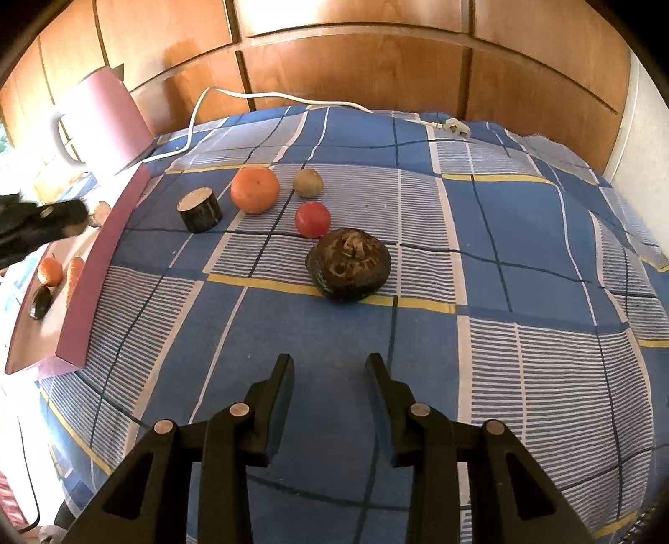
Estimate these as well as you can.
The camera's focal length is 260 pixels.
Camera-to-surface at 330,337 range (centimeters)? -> roughly 13.4 centimetres
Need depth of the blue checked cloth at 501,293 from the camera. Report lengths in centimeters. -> roughly 14.0 centimetres
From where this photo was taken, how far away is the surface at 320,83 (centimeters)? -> roughly 33.3 centimetres
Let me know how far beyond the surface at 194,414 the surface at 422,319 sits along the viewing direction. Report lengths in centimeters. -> roughly 2.6 centimetres
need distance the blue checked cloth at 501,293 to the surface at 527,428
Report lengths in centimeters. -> roughly 8.7 centimetres
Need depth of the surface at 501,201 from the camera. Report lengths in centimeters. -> roughly 18.9 centimetres
